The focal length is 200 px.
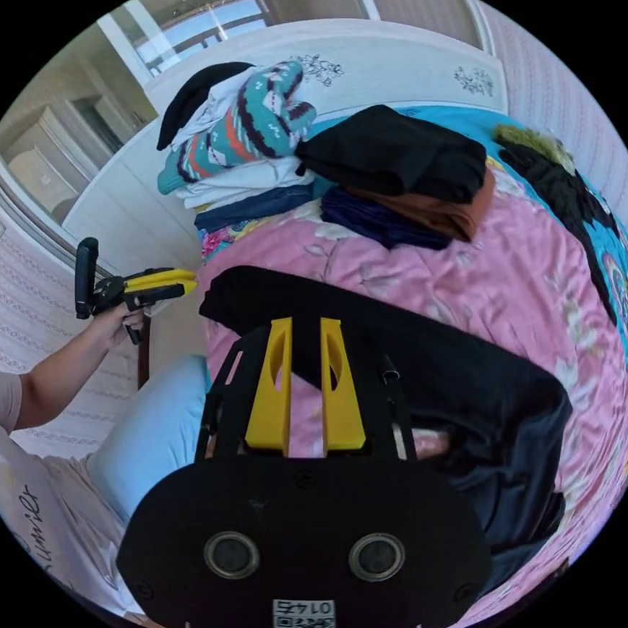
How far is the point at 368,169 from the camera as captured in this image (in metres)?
0.265

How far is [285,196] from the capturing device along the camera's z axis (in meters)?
0.461

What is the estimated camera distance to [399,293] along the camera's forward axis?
0.962ft

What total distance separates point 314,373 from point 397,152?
34.2 cm

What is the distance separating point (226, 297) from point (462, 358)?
412 millimetres

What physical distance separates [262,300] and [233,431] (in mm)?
296

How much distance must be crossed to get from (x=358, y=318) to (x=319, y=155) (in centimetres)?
30.1

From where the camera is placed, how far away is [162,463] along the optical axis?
0.236 m

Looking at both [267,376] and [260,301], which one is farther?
[260,301]

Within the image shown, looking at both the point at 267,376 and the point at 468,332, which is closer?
the point at 267,376

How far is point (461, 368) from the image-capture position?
0.739 feet

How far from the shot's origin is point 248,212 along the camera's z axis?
0.491 meters

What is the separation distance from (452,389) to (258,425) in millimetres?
262

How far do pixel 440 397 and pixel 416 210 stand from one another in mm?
304

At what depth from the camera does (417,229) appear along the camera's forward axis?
333 mm

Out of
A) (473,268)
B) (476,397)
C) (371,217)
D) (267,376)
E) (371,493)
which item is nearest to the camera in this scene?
(371,493)

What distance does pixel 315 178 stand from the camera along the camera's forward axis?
45.2 cm

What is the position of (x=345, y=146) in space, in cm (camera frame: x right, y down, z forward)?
(5.8, -28.9, 28.1)

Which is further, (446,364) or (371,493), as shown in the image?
(446,364)

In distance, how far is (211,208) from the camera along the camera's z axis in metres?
0.515

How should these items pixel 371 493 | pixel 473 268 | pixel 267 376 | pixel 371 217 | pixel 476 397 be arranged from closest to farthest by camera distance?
1. pixel 371 493
2. pixel 267 376
3. pixel 476 397
4. pixel 473 268
5. pixel 371 217

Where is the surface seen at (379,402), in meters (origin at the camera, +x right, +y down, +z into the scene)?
(0.025, 0.033, 0.070)

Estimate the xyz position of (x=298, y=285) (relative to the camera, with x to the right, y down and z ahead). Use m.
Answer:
(-0.025, -0.046, 0.333)
